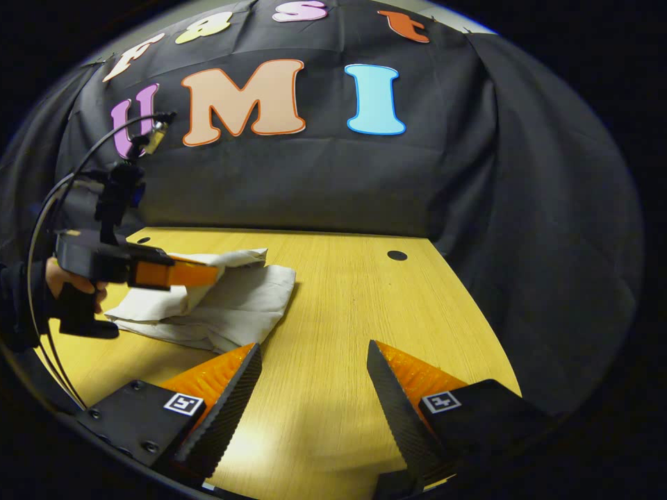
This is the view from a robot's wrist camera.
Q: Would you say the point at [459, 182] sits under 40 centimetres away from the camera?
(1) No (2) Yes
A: 1
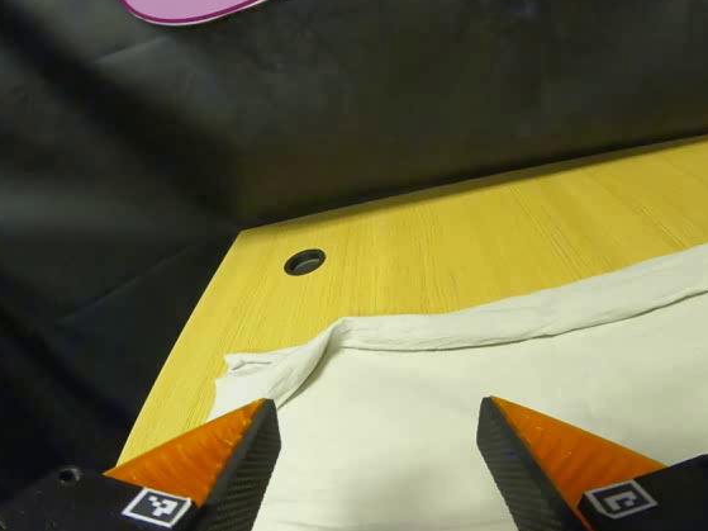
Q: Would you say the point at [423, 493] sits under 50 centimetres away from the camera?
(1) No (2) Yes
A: 2
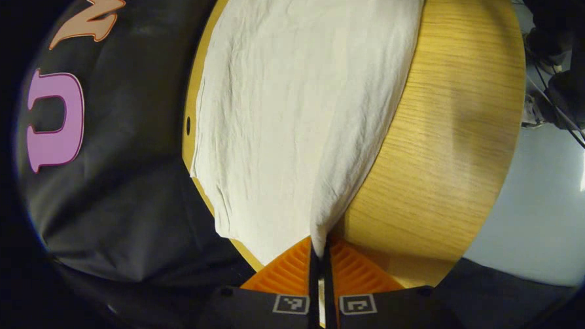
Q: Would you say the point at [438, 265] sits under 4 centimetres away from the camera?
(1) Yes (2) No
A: 2
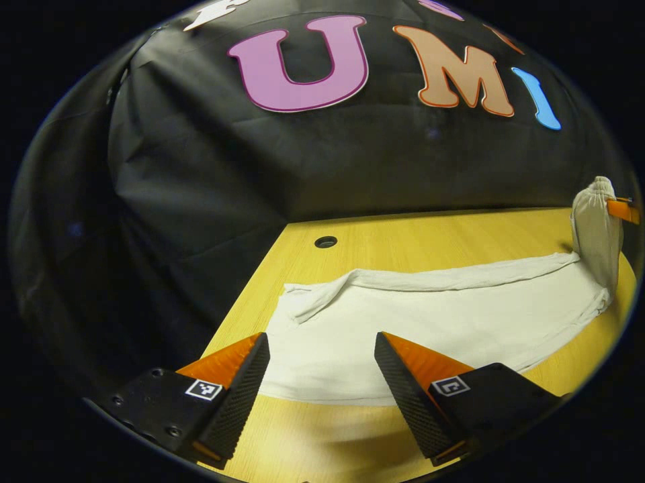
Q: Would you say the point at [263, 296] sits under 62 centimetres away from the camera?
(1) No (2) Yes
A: 2
